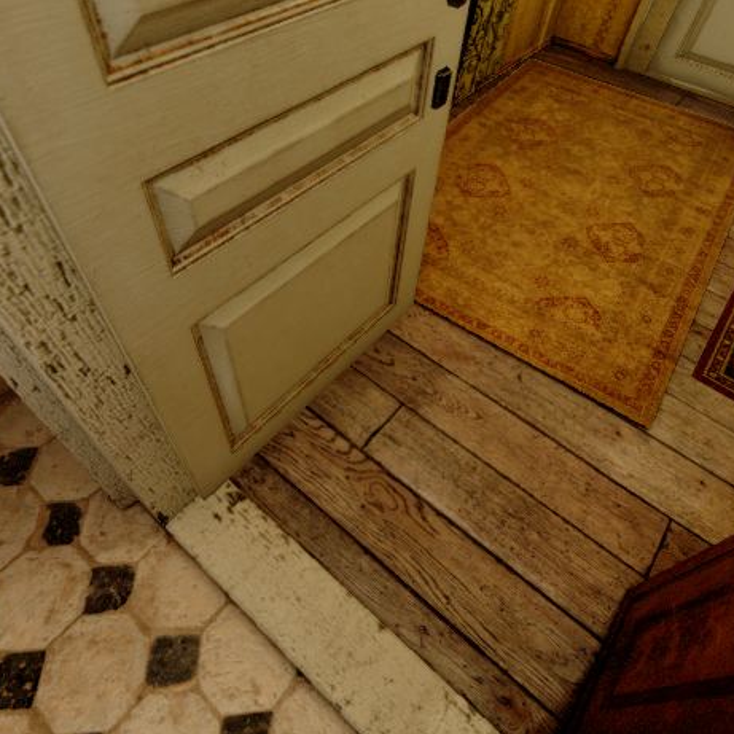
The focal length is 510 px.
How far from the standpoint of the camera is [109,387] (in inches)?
41.6

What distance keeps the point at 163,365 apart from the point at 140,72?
1.93 feet

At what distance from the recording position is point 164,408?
1.19 meters

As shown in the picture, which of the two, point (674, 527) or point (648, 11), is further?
point (648, 11)

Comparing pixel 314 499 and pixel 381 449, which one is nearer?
pixel 314 499

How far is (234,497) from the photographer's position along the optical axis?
1.65 meters

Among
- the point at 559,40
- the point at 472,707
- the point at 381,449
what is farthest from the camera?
the point at 559,40

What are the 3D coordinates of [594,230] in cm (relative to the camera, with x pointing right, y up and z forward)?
(116, 70, 253)

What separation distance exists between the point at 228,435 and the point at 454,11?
4.24 feet

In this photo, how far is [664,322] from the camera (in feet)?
7.21

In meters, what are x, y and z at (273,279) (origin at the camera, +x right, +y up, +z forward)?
(-0.23, 0.22, 1.26)

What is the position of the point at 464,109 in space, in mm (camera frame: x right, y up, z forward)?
(634, 1688, 3200)

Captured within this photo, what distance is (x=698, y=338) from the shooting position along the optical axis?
2.18m

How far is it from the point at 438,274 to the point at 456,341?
373mm

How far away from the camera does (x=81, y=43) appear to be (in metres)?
0.61

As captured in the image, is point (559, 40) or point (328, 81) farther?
point (559, 40)

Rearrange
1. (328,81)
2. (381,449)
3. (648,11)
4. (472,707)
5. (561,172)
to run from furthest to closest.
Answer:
(648,11) → (561,172) → (381,449) → (472,707) → (328,81)

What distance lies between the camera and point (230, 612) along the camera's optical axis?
1.50 m

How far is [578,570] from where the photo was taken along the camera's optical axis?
1.61 m

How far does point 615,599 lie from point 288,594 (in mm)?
965

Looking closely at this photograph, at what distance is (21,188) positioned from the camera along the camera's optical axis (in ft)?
2.27

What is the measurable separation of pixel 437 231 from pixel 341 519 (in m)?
1.47

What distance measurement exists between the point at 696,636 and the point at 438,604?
675 millimetres
